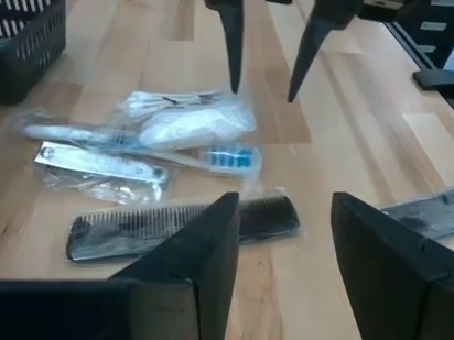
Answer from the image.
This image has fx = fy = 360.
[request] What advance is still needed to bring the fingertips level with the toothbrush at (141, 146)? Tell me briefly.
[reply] 0.113 meters in the pointing direction.
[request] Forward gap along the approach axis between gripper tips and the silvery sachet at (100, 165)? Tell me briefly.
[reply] 0.111 meters along the approach axis.
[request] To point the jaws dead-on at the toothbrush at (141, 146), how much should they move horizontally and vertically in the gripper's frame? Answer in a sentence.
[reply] Move the gripper 0.084 meters to the left and 0.022 meters down.
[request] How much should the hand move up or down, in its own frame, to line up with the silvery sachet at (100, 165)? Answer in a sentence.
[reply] The gripper should go 0.034 meters down.
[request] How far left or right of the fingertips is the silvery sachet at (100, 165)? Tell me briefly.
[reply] About 0.111 meters to the left, I think.
